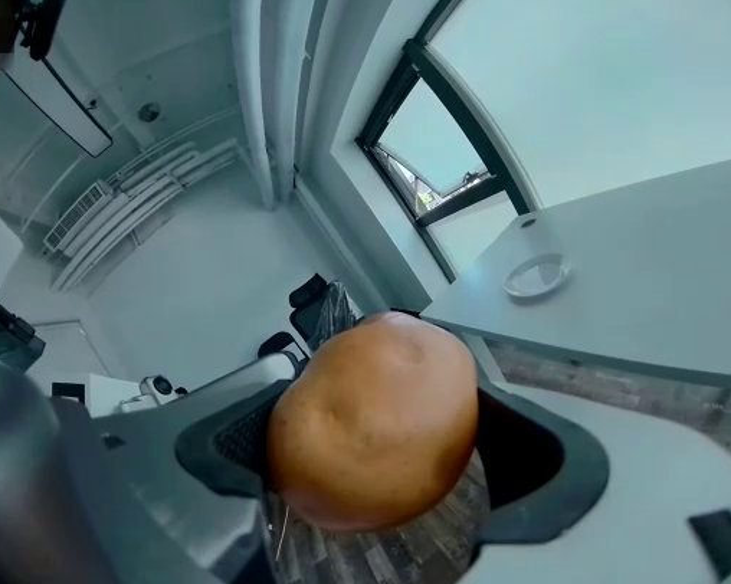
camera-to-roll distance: 63 mm.
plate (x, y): <540, 278>
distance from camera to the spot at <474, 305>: 483 mm.
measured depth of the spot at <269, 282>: 2381 mm.
